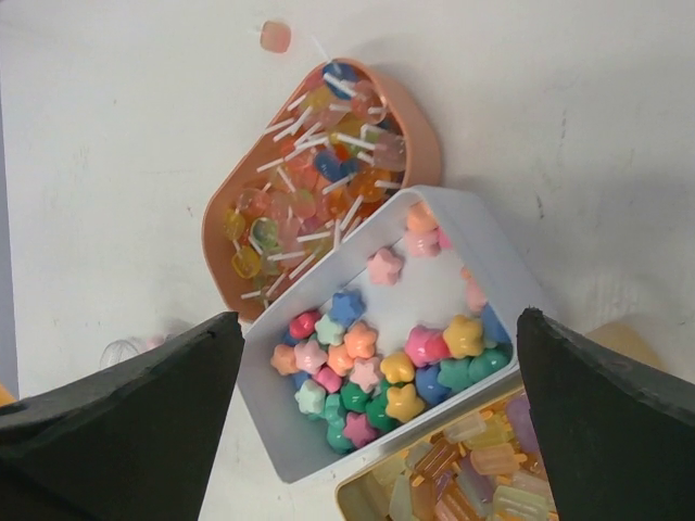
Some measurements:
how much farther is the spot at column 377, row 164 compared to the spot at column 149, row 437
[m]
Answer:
0.152 m.
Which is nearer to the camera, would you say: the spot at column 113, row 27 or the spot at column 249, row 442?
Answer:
The spot at column 249, row 442.
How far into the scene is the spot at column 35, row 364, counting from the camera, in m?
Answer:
0.730 m.
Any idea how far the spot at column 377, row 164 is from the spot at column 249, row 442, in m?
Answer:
0.285 m.
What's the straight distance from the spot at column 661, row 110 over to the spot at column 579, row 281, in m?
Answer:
0.088 m.
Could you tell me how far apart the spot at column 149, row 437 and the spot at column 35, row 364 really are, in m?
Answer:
0.778 m.
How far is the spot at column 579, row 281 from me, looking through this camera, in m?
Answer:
0.230 m.
